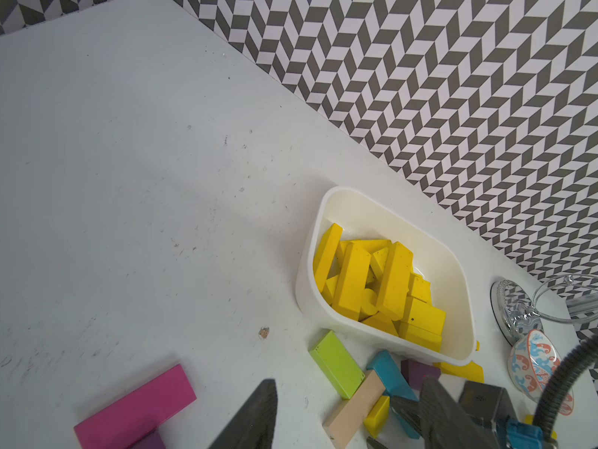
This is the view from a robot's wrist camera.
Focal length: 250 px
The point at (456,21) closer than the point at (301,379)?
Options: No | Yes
No
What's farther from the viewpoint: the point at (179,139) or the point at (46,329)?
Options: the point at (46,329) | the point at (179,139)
the point at (179,139)
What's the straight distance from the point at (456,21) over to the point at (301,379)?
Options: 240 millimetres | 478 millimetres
478 millimetres
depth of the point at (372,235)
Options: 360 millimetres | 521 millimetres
360 millimetres
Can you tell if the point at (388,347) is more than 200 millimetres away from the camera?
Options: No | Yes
Yes
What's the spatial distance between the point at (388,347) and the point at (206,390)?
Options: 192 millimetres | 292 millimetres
192 millimetres
